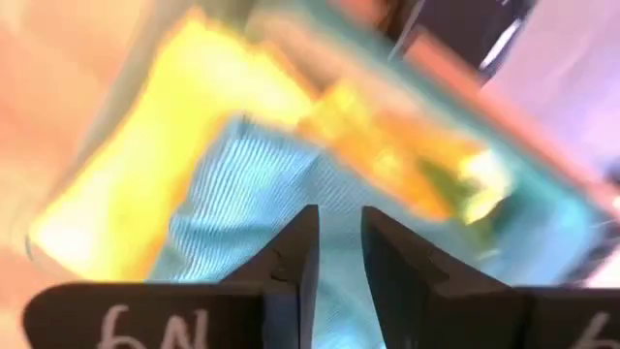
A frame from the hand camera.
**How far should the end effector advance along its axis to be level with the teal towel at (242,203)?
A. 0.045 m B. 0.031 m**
B

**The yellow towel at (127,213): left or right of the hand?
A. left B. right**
A

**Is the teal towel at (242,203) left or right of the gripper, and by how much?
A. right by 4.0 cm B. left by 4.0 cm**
B

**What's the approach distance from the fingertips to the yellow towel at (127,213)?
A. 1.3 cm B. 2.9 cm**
B

